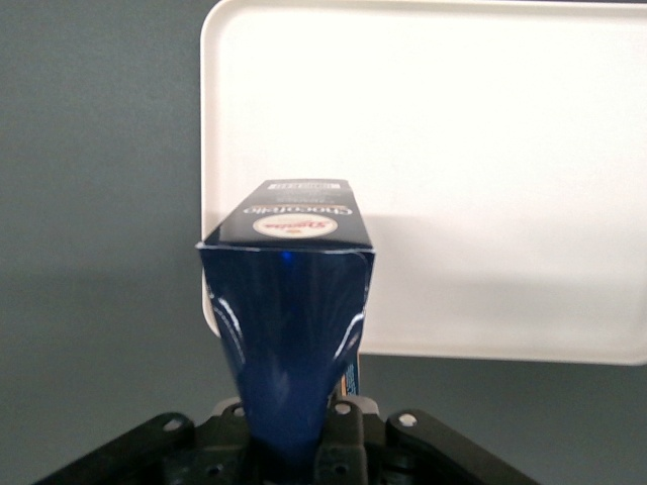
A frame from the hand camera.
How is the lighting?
The light is uneven, with the pale tray overexposed at the top and the lower part of the photo dimmer.
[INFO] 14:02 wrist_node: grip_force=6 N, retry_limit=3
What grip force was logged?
6 N
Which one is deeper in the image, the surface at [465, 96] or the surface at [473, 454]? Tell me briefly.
The surface at [465, 96] is more distant.
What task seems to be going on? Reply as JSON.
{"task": "moving a held box, possibly to or from the tray", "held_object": "dark blue box"}
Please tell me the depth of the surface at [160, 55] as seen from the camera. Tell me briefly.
The surface at [160, 55] sits about 255 mm away.
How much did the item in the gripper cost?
The photo can't tell us what it cost.
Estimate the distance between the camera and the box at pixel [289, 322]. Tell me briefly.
Close to 78 mm.
